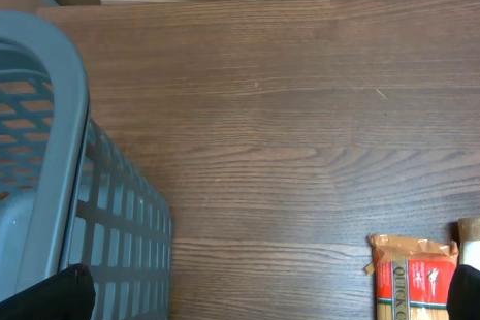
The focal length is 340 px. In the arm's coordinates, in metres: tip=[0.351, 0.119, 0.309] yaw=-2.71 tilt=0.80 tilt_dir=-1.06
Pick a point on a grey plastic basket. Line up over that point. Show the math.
Grey plastic basket: pixel (48, 203)
Spot straight below the gripper: (286, 285)
Offset right in the image ≈ -0.099 m
Offset up in the image ≈ 0.033 m
Image right, in the arm's axes = (cos(yaw), sin(yaw)) = (cos(-2.71), sin(-2.71)) = (-0.908, -0.418)
Image up, in the arm's axes = (-sin(yaw), cos(yaw)) = (0.418, -0.908)
Move = offset right · image right + offset up · image up = -0.099 · (-0.908, -0.418) + 0.033 · (0.418, -0.908) = (0.104, 0.011) m
New position = tip + move = (0.351, 0.119) + (0.104, 0.011) = (0.455, 0.130) m
Distance to move = √(0.104² + 0.011²) = 0.105 m
Lined up already (within 0.02 m)? 0.105 ≥ 0.02, so no
